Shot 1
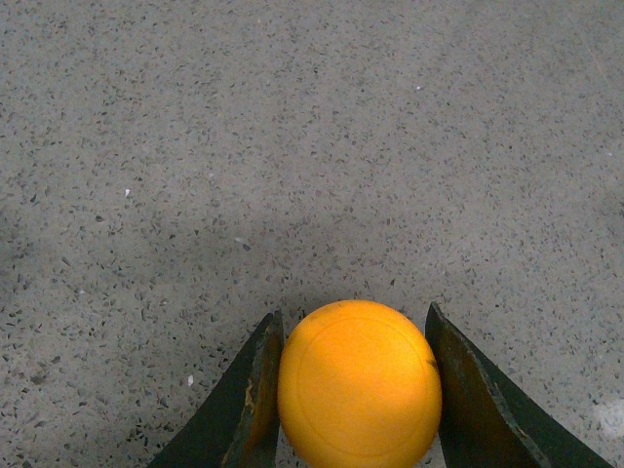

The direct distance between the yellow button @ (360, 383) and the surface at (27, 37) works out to 0.234 m.
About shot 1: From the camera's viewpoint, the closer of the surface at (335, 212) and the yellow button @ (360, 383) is the yellow button @ (360, 383).
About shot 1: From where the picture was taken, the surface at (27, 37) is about 0.197 m away.
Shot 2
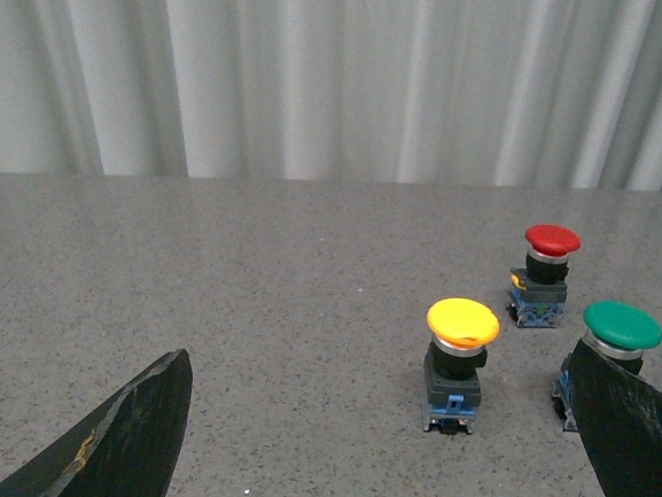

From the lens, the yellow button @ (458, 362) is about 0.247 m away.
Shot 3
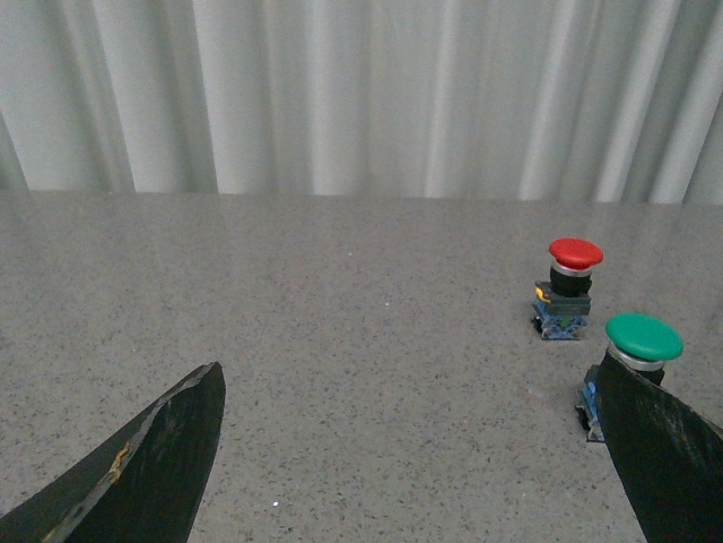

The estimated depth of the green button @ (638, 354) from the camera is 0.238 m.
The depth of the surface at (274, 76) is 0.615 m.
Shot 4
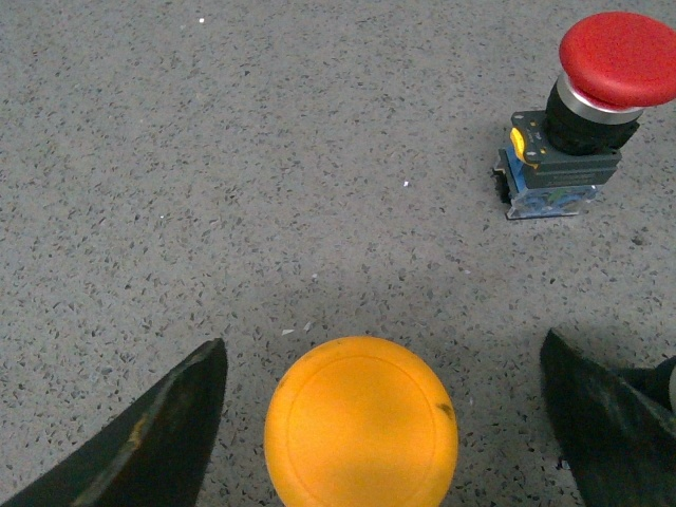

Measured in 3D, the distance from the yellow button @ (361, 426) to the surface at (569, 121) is 0.127 m.
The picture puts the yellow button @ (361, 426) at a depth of 0.079 m.
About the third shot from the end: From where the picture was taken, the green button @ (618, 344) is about 0.236 m away.
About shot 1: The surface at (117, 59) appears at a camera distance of 0.203 m.
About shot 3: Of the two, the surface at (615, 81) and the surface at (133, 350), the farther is the surface at (615, 81).
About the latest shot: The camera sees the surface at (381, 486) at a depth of 0.075 m.
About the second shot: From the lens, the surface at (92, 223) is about 0.532 m away.
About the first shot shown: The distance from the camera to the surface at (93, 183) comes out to 0.171 m.
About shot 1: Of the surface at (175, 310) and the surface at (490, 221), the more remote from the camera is the surface at (490, 221).
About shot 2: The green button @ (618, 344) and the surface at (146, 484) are 0.241 m apart.
